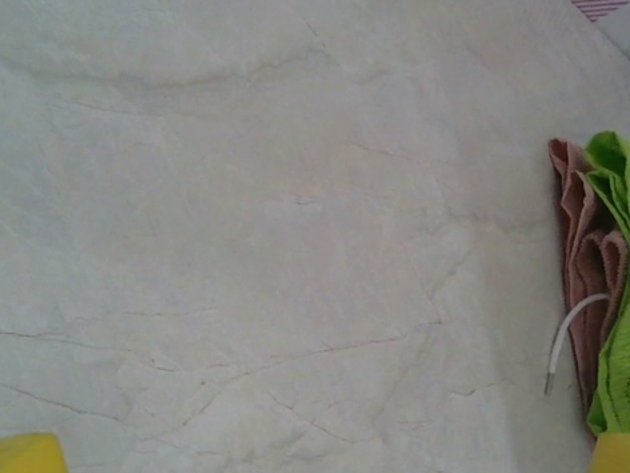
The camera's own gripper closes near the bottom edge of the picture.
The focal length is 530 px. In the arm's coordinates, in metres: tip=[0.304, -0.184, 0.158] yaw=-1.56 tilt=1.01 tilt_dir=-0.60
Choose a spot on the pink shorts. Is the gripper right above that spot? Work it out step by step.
Pink shorts: at (578, 262)
Going straight down, the gripper lands at: (75, 448)
Offset right in the picture ≈ 0.387 m
Offset up in the picture ≈ 0.143 m
Picture right, in the arm's axes = (cos(yaw), sin(yaw)) = (cos(-1.56), sin(-1.56)) = (0.011, -1.000)
Picture up, in the arm's axes = (-sin(yaw), cos(yaw)) = (1.000, 0.011)
Move = offset right × picture right + offset up × picture up = 0.387 × (0.011, -1.000) + 0.143 × (1.000, 0.011) = (0.147, -0.385) m
Goal = tip + move = (0.304, -0.184) + (0.147, -0.385) = (0.451, -0.569) m
Distance to move = √(0.147² + (-0.385)²) = 0.412 m
Lined up (within 0.02 m)? 0.412 ≥ 0.02, so no
